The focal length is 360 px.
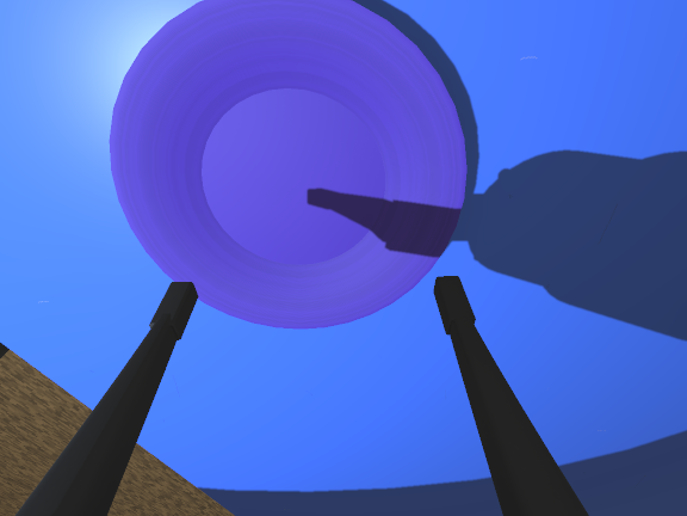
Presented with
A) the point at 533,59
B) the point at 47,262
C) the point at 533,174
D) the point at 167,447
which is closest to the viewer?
the point at 533,59

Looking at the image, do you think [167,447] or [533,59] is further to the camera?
[167,447]

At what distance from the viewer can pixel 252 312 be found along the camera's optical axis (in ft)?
0.767

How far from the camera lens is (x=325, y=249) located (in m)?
0.227

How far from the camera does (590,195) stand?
0.215 m

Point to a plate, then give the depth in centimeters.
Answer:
[288, 157], 19.6 centimeters

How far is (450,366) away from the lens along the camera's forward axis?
0.291 meters

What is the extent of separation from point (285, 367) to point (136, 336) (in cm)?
11.5

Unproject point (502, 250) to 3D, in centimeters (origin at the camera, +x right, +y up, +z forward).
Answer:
(10.2, 0.5, 23.4)

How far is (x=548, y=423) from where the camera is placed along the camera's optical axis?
33.2 cm

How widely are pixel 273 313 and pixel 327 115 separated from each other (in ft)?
0.416

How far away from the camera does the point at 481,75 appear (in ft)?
0.592

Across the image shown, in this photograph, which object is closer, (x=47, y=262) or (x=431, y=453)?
(x=47, y=262)

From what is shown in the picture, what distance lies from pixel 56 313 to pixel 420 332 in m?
0.266

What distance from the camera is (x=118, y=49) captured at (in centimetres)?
17.1

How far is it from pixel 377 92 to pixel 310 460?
0.341 meters

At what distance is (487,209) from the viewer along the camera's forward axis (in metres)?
0.219

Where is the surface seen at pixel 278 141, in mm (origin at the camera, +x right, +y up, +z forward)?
(-35, 62, 192)
